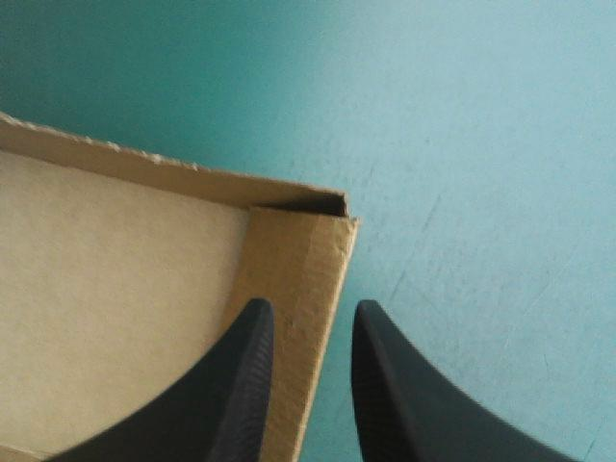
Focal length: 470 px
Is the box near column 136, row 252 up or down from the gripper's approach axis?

Down.

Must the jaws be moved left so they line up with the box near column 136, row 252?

Yes.

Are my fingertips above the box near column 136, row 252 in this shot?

No.

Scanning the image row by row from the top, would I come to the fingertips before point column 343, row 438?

Yes.

